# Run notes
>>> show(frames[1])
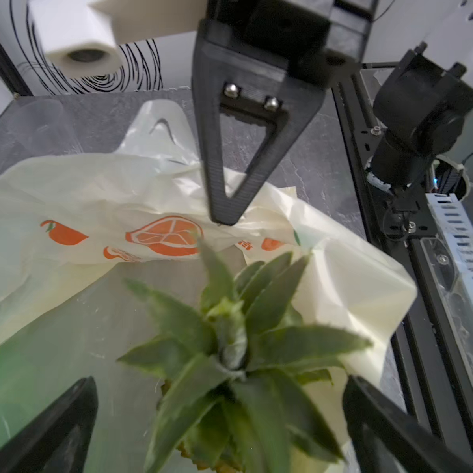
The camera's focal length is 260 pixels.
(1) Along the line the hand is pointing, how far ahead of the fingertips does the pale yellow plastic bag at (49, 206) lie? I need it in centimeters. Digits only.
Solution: 9.5
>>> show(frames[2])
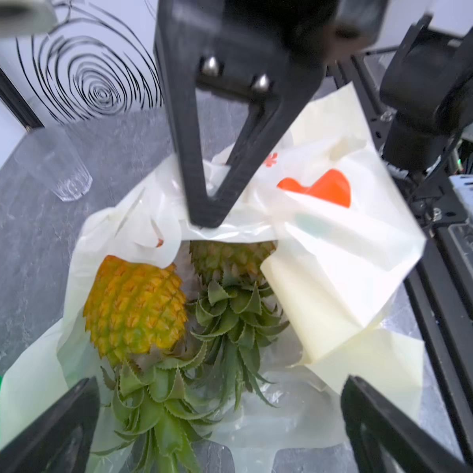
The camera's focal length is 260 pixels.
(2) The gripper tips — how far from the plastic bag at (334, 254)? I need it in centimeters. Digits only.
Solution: 8.5
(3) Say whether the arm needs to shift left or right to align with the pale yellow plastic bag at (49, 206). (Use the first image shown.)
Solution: left
